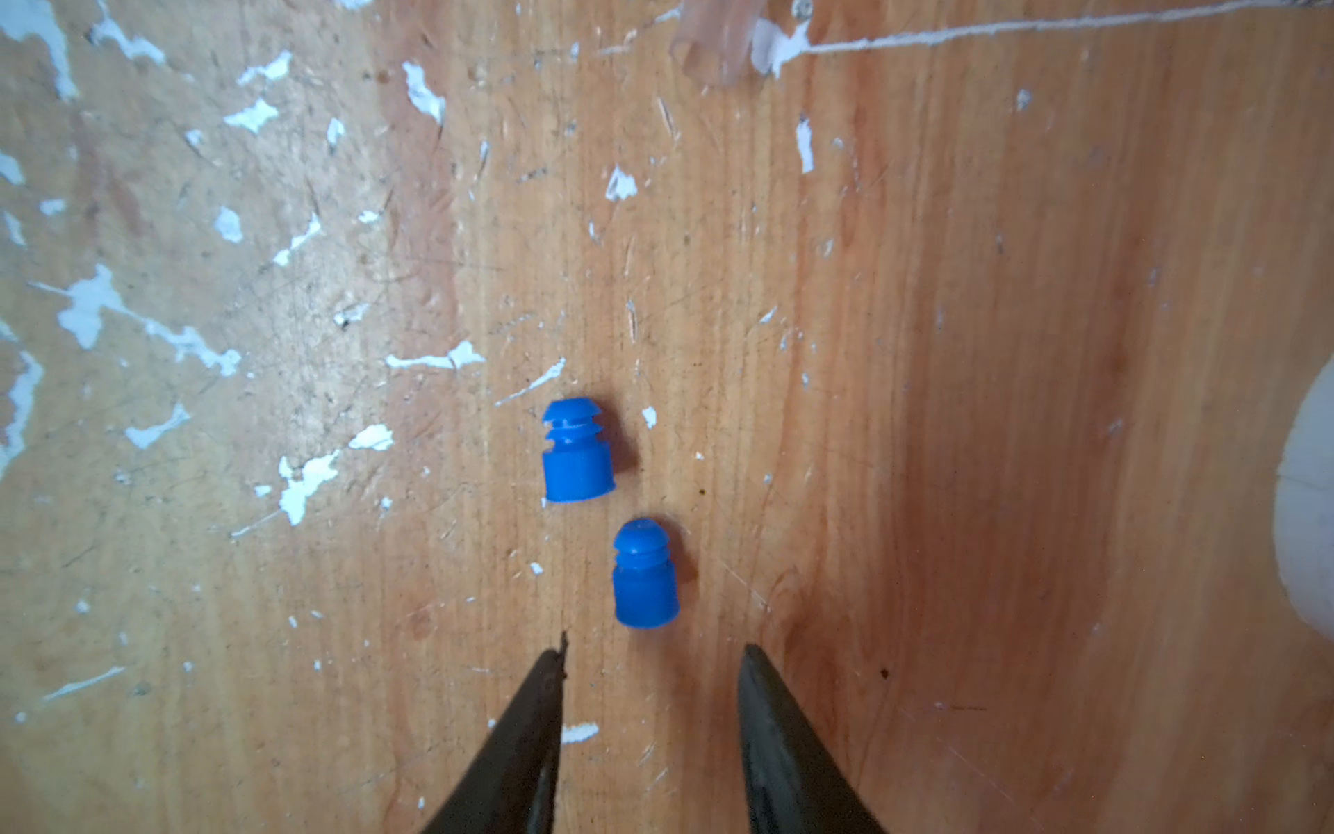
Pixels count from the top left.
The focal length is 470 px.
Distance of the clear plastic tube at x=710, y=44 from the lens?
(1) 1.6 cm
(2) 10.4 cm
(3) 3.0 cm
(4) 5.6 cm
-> (2) 10.4 cm
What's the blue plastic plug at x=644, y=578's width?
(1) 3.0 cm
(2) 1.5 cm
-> (2) 1.5 cm
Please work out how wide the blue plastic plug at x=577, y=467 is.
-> 1.5 cm.
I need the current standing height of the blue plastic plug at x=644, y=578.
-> 1.6 cm.
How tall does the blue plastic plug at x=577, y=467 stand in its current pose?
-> 1.6 cm.
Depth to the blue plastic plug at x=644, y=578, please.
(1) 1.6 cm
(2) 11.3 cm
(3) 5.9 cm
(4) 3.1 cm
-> (2) 11.3 cm
